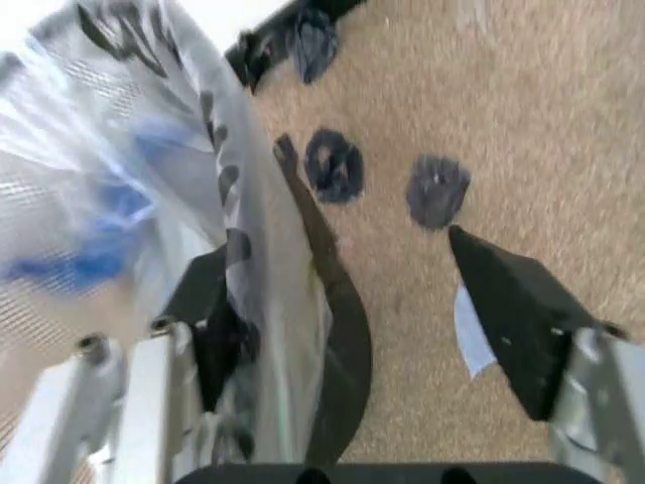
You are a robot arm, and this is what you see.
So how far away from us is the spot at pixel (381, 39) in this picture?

Approx. 39.5 cm

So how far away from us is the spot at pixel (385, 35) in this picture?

Approx. 39.4 cm

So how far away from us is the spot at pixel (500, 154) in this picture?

Approx. 32.0 cm

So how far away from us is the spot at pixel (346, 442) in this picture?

Approx. 32.6 cm

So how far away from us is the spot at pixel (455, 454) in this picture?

Approx. 28.9 cm

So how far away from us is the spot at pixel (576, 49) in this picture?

Approx. 30.9 cm

